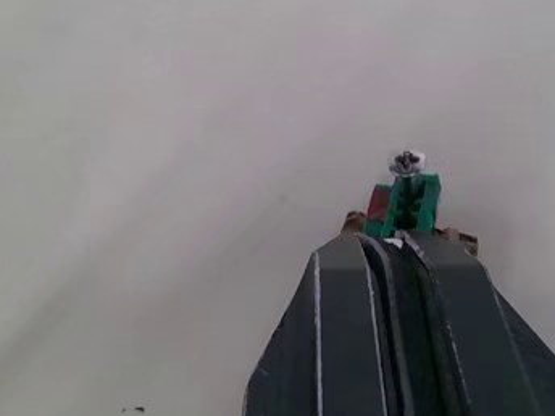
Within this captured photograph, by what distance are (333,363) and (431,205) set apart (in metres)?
0.057

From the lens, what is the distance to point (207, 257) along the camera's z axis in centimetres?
13.3

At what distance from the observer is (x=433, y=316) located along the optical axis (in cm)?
6.6

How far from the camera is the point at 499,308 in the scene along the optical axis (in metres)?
0.067

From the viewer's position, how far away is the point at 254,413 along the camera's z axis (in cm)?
6.3

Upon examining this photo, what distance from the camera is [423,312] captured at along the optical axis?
6.8cm

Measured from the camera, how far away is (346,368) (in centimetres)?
6.1

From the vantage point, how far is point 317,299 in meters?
0.070

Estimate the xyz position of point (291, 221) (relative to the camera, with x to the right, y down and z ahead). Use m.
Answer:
(0.003, 0.003, 0.136)

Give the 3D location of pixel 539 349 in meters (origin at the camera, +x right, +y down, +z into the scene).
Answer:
(0.028, 0.015, 0.065)

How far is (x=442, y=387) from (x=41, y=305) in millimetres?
95

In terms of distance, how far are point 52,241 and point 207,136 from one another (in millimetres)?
43

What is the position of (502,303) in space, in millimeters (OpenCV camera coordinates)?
(25, 11, 69)

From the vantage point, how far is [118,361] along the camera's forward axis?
0.395 ft

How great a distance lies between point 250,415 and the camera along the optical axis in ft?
0.209

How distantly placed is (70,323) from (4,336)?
1.3 cm
